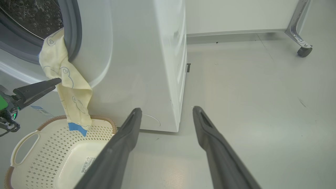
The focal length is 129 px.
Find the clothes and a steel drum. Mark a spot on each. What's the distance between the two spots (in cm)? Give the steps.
Clothes: at (71, 86), depth ≈ 28.0 cm
Steel drum: at (34, 15), depth ≈ 42.4 cm
Gap in the image plane ≈ 37.2 cm
Depth gap = 42.4 - 28.0 = 14.4 cm
Total distance = sqrt(gap in the image plane^2 + depth gap^2) = sqrt(37.2^2 + 14.4^2) = 39.9 cm
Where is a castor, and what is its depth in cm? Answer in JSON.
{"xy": [304, 51], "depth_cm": 61.6}
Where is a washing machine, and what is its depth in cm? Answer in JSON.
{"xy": [136, 52], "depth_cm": 22.4}
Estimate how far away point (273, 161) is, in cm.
37.0
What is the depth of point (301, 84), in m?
0.536
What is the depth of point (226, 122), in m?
0.477
